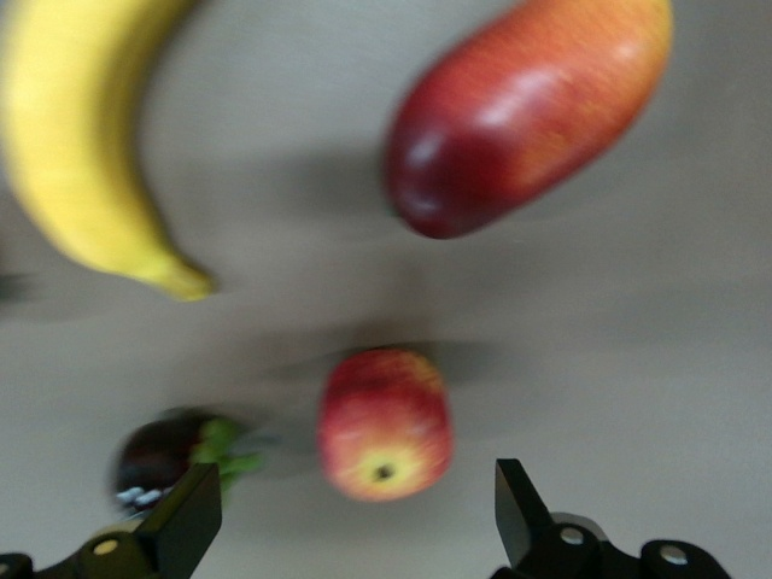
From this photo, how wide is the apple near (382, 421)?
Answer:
6.4 cm
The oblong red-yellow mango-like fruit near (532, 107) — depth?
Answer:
14.6 cm
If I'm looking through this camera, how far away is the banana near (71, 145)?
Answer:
18.1 cm
